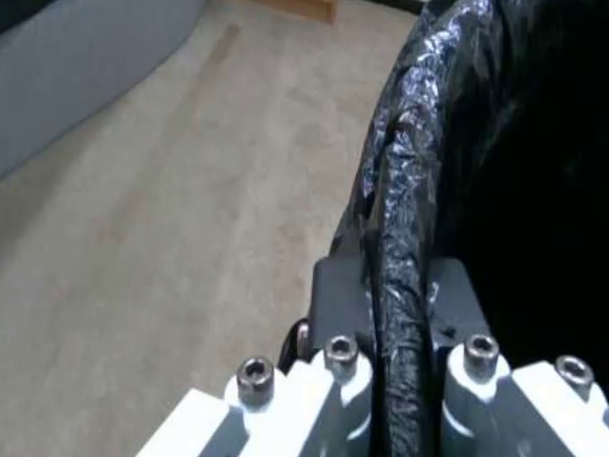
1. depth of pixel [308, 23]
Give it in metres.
1.516 m
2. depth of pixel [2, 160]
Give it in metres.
0.767 m
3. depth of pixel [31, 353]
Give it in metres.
0.587 m
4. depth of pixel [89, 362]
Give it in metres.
0.588 m
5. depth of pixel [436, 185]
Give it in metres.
0.111 m
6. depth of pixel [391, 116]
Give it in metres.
0.118 m
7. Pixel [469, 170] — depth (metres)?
0.142 m
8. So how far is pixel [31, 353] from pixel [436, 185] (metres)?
0.630 m
